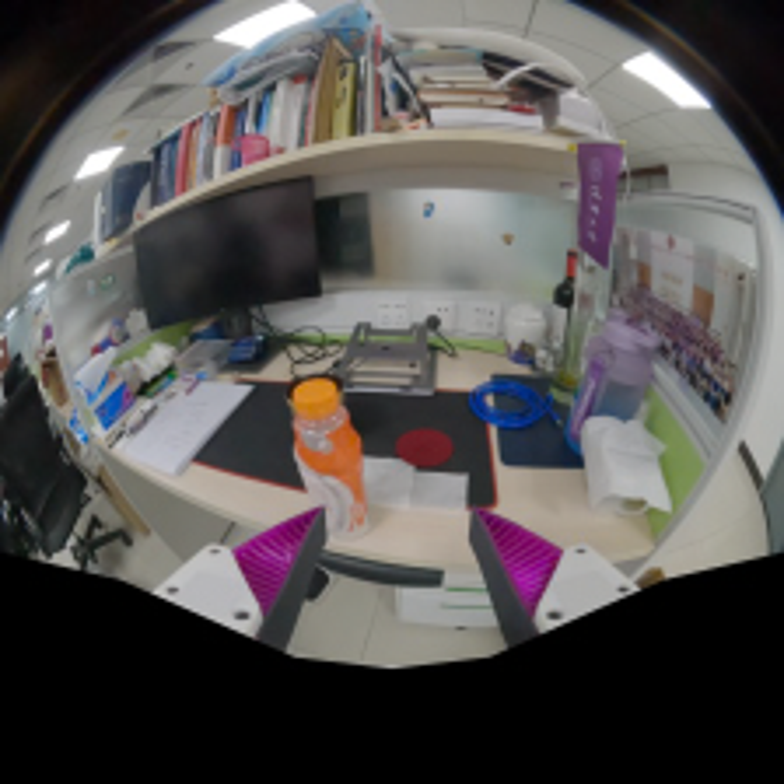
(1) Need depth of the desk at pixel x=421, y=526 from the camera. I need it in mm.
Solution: About 361 mm
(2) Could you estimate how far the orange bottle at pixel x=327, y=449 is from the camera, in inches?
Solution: About 10.6 in
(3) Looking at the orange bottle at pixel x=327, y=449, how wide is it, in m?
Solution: About 0.065 m
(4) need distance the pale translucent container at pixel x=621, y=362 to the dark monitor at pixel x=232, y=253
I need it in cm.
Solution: About 81.2 cm
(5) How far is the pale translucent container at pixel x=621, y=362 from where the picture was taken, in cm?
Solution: About 30.3 cm
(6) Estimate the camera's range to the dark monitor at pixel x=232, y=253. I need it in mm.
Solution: About 623 mm
